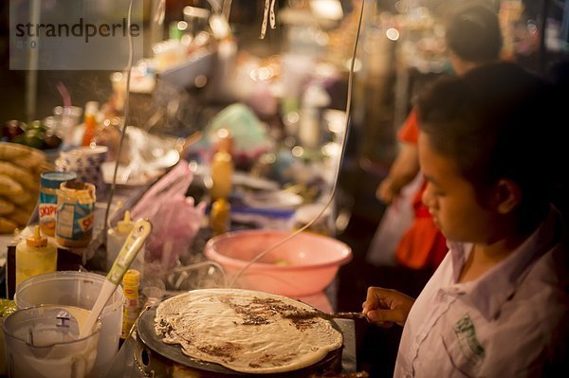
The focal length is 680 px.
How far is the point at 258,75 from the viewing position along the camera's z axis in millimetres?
6578

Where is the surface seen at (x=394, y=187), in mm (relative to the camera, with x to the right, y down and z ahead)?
(686, -12, 4227)

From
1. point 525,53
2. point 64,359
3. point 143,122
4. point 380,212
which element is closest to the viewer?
point 64,359

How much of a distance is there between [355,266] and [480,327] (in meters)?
4.41

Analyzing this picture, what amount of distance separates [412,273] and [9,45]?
2996 millimetres

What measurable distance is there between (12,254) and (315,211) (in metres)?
1.62

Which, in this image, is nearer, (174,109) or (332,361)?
(332,361)

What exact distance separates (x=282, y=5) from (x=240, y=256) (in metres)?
7.61

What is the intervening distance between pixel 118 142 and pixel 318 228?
1.03 meters

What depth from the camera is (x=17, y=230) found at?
244 centimetres

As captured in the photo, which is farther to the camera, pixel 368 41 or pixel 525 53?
pixel 368 41

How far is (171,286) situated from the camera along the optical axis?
2381 mm

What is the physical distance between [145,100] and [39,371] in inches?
102

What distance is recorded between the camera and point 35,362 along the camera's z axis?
1.46 meters

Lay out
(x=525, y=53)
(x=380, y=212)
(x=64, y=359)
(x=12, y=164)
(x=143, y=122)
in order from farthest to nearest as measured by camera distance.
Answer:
(x=380, y=212) > (x=525, y=53) > (x=143, y=122) > (x=12, y=164) > (x=64, y=359)

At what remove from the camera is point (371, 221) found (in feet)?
23.9

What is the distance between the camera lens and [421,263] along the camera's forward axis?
417 centimetres

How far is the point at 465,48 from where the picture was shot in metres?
3.44

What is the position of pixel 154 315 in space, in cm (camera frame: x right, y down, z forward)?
(-33, 32, 170)

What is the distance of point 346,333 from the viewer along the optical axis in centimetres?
192

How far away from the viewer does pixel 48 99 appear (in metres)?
3.73

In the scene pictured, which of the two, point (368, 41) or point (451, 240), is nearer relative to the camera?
point (451, 240)

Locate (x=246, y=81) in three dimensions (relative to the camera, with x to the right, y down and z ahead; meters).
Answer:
(-0.34, -0.94, 6.00)
